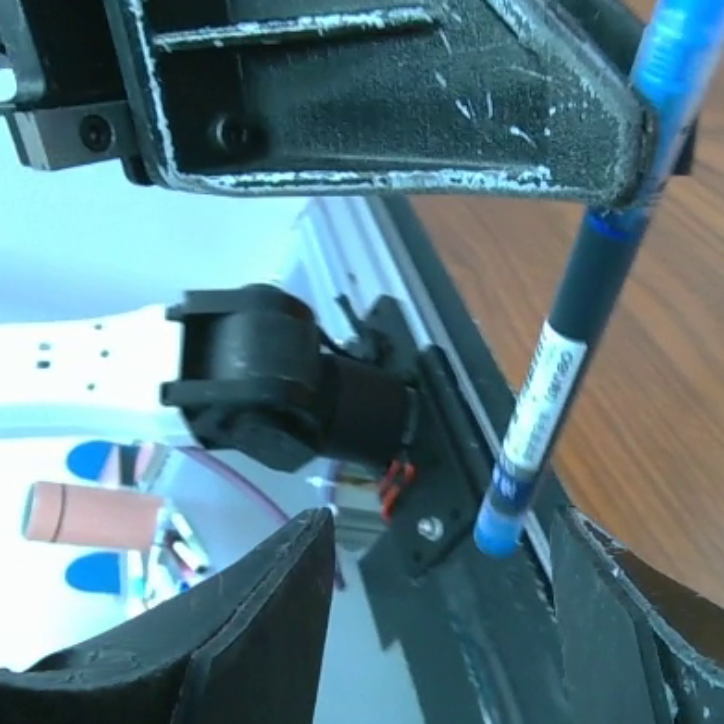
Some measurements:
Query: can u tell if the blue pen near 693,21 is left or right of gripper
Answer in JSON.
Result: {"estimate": "right"}
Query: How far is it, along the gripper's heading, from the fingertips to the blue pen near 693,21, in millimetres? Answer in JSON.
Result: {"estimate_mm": 10}
